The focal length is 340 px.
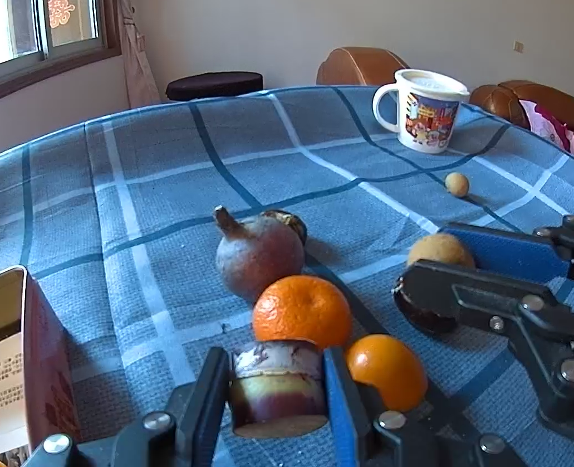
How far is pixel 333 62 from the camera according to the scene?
5.183ft

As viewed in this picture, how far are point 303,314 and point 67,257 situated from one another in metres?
0.197

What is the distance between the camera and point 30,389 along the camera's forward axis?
0.093 m

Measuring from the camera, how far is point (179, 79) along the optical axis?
198.8 cm

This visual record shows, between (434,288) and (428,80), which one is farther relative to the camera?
(428,80)

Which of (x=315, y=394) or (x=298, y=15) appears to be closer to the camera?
(x=315, y=394)

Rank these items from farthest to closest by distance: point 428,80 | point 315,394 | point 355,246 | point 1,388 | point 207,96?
point 207,96, point 428,80, point 355,246, point 1,388, point 315,394

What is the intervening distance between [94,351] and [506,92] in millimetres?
2746

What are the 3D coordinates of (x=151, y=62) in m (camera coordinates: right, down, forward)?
(-0.985, -1.304, 2.180)

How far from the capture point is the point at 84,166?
31.2 cm

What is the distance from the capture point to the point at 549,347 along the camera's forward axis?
6.6 centimetres

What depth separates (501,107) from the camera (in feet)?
6.465

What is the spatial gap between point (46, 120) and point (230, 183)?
152.6 centimetres

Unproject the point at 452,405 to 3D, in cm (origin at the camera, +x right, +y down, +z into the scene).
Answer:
(8.4, 8.3, 13.9)

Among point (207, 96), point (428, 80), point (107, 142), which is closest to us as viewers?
point (107, 142)

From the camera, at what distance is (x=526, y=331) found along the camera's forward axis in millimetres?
75

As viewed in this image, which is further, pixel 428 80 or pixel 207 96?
pixel 207 96

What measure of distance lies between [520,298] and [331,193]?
23.3 cm

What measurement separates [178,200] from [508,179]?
1.247 ft

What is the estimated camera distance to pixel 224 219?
178 mm

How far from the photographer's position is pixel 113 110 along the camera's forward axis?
1892mm

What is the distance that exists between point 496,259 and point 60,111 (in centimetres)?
186.8

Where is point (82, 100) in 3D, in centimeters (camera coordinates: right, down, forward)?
(-112.4, -77.7, 155.3)
